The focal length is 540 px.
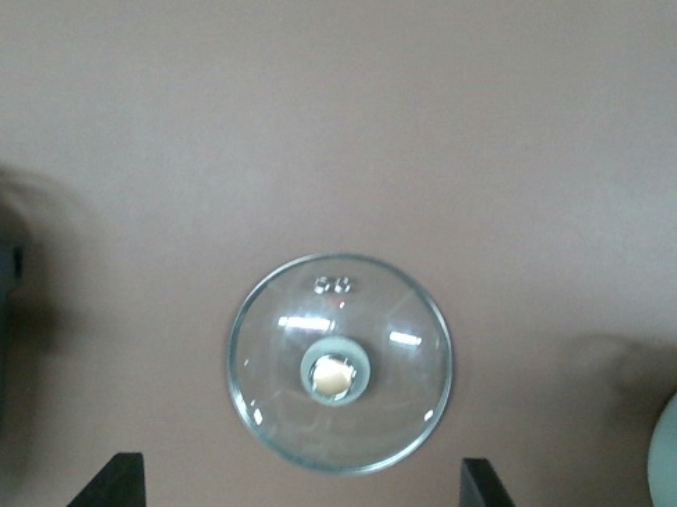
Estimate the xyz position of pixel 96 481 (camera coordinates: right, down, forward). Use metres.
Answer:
(-0.059, 0.056, 0.128)

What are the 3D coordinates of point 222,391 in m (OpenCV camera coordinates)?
(-0.128, 0.153, 0.585)

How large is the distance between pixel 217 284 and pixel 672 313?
47.7 cm

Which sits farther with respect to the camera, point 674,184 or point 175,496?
point 175,496

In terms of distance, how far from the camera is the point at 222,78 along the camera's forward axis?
576mm

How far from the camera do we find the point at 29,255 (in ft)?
1.957

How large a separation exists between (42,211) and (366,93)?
37.8 centimetres

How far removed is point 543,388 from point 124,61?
56.5cm

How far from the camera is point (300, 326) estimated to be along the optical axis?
0.576 meters

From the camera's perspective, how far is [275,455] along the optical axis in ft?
1.911

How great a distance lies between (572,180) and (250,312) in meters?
0.362

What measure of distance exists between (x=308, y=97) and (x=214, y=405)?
0.348 meters

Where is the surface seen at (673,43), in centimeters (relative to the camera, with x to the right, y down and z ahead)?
(33.2, -20.8, 54.2)

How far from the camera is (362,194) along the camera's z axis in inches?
22.38

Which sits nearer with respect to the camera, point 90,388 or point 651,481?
point 651,481

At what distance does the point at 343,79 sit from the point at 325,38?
4.7 cm

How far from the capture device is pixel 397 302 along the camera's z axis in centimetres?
56.8

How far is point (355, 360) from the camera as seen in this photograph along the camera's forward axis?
0.533 metres

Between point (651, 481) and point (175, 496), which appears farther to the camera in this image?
point (175, 496)

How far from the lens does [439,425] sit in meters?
0.568

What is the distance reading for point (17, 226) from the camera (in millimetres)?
597
